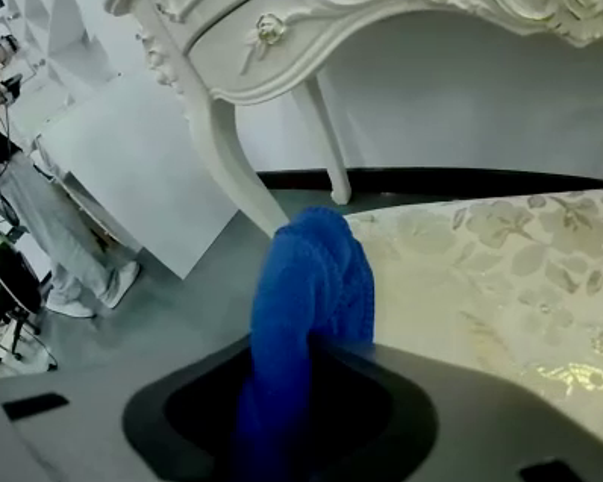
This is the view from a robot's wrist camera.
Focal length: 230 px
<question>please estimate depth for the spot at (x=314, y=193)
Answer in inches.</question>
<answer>36.9 inches</answer>
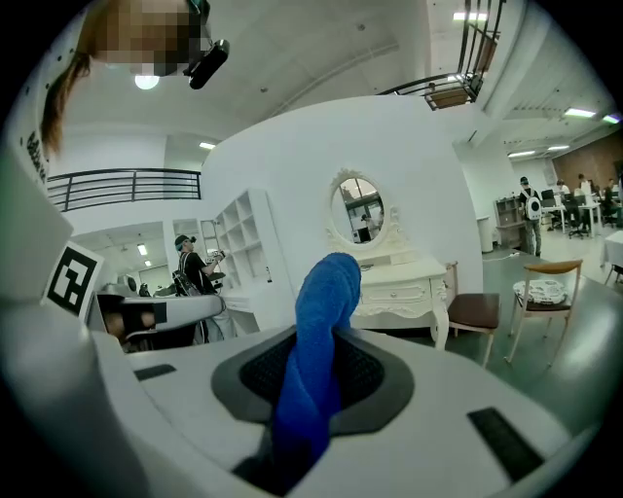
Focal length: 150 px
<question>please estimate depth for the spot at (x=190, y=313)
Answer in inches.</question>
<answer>4.7 inches</answer>
